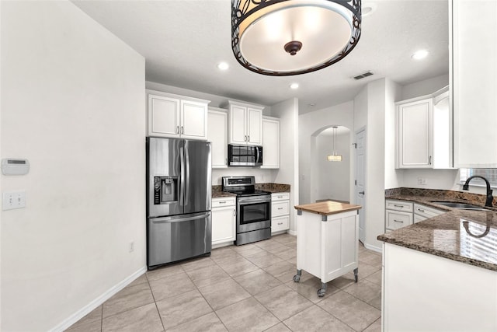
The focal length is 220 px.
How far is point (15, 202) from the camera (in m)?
1.516
